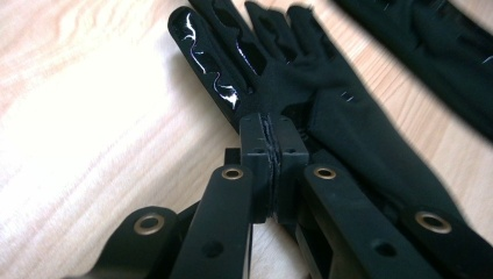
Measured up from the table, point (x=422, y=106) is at 0.0 in.
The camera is 4.5 in above the table.
